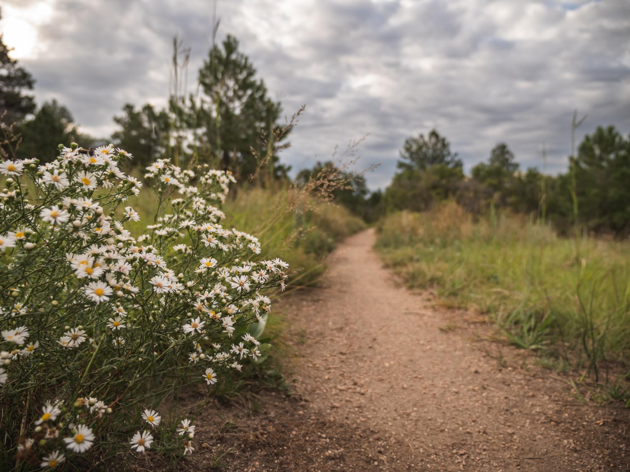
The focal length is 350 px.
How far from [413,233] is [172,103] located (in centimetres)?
604

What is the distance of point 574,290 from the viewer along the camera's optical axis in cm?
353

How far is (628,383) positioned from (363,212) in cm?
2567

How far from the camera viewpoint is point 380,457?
5.51 feet

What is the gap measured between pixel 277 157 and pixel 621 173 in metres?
15.7

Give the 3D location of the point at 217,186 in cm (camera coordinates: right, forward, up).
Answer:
(-63, 228, 32)

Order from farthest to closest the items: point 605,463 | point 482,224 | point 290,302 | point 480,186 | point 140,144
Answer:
point 140,144 → point 480,186 → point 482,224 → point 290,302 → point 605,463

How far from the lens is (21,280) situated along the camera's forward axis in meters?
1.09

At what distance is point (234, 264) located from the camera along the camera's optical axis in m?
1.71

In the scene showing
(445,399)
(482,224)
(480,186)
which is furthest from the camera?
(480,186)

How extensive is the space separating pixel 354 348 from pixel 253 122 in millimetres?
14823

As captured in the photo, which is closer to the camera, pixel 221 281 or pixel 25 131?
pixel 221 281

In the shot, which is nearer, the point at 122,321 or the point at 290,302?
the point at 122,321

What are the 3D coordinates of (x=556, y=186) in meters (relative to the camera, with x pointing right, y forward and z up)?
(12.13, 17.64, 2.48)

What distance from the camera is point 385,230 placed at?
10109 mm

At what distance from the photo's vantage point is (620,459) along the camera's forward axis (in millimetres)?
1771

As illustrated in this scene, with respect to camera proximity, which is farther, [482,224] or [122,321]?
[482,224]

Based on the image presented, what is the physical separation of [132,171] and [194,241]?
4.43 metres

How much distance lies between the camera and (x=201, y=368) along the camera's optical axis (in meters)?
1.54

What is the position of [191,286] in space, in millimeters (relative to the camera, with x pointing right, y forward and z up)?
(-445, 1271, -184)

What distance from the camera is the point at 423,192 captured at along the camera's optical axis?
43.6ft

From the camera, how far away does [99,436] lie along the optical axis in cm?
119

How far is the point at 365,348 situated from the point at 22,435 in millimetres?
2252
